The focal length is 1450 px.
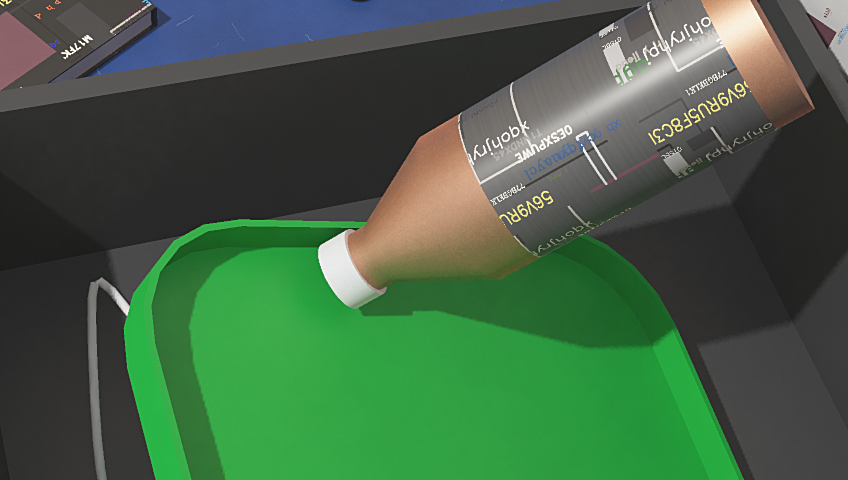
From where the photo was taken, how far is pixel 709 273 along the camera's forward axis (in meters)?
0.731

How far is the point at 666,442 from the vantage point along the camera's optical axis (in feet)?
2.155

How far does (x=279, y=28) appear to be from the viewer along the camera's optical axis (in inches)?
31.01

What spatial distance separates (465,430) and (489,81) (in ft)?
0.566

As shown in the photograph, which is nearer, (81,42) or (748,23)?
(748,23)

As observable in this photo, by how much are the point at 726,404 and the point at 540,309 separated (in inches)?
4.19

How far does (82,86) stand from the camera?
1.968ft

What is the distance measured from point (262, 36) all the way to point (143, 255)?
15.4cm

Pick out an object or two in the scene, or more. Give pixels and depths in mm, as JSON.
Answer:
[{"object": "bottle", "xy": [573, 146], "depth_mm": 530}]

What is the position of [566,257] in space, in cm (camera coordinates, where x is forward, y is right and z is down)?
(69.0, 6.8, 0.8)

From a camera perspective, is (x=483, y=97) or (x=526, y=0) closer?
(x=483, y=97)

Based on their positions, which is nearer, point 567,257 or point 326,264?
point 326,264

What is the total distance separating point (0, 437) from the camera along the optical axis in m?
0.613

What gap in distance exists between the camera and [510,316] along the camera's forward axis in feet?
2.125

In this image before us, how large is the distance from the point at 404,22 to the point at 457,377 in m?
0.262

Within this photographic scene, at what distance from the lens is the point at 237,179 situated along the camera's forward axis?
67.9 centimetres

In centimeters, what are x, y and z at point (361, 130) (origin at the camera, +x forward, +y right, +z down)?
(67.8, -2.9, -5.1)

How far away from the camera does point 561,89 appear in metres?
0.535
